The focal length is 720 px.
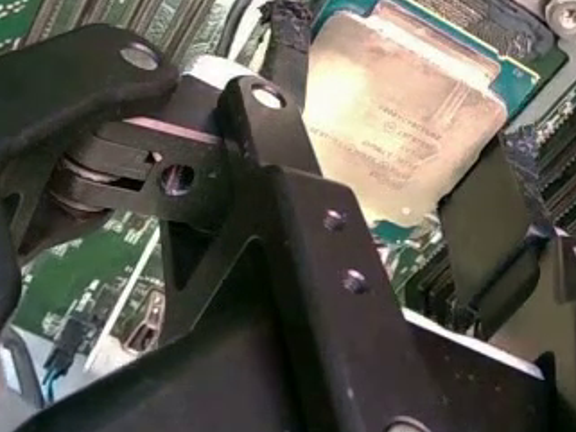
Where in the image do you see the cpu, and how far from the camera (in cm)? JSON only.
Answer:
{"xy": [413, 112], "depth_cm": 14.2}

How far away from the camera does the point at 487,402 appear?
8.2cm

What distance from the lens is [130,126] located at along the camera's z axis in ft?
0.322

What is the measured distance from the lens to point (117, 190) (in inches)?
4.05

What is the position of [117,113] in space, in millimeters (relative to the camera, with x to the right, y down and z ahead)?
(-23, -14, 97)

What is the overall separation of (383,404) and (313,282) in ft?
0.050

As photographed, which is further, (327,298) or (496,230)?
(496,230)

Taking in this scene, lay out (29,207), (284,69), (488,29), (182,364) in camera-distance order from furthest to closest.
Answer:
(488,29), (284,69), (29,207), (182,364)

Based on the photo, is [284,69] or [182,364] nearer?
[182,364]

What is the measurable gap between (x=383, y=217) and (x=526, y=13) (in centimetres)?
5.6

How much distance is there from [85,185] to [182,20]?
0.245 ft

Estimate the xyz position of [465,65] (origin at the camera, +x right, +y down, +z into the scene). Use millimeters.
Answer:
(35, -30, 138)

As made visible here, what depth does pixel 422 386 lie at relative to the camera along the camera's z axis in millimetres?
70

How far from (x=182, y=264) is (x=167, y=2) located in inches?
3.03

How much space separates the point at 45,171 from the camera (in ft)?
0.296

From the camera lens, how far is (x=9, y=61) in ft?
0.295

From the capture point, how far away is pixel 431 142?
146 mm

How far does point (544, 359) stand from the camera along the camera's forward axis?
0.096 meters
